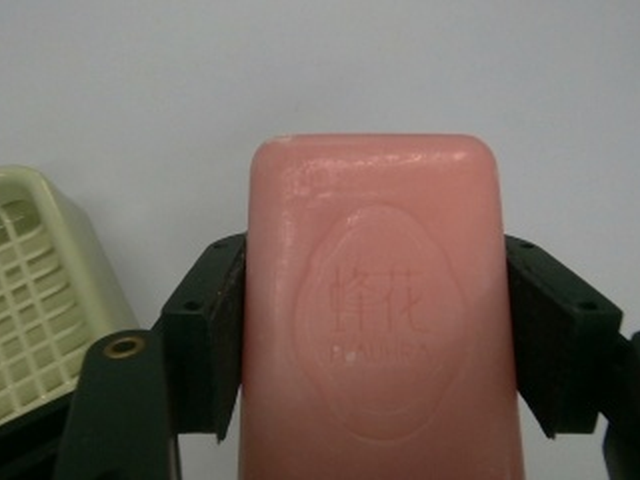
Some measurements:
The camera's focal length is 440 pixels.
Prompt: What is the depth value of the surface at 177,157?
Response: Approx. 220 millimeters

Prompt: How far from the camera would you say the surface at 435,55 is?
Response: Approx. 254 millimeters

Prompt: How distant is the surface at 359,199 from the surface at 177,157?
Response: Approx. 163 millimeters

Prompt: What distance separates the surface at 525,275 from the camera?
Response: Approx. 79 millimeters

